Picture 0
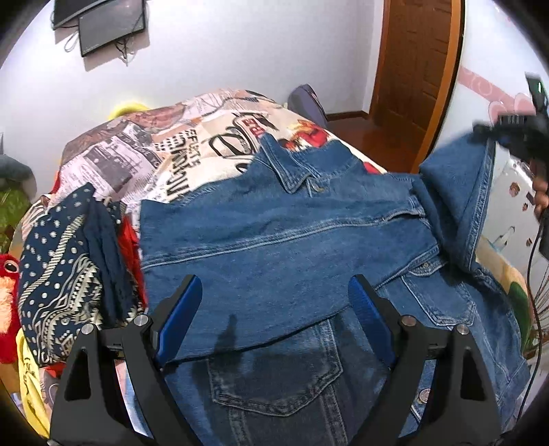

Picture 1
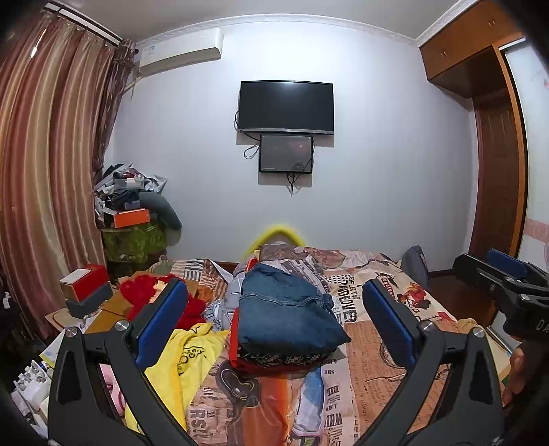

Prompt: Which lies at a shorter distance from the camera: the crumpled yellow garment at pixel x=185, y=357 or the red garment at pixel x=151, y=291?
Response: The crumpled yellow garment, it seems.

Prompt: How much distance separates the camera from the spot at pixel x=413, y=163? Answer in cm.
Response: It's 150.3 cm away.

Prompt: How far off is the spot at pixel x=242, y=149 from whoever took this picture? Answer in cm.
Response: That's 154.5 cm.

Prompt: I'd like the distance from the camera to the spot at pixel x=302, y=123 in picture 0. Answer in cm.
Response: Estimated at 52.9 cm.

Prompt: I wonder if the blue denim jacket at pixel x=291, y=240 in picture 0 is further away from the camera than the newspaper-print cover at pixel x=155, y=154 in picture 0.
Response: No

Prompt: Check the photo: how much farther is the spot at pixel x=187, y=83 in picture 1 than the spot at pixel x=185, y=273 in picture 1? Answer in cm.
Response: Something like 41.4 cm.

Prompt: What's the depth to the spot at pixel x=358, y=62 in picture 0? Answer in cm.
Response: Roughly 141.4 cm from the viewpoint.

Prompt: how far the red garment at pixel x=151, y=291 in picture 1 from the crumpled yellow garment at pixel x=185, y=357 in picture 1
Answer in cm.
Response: It's about 26.7 cm.

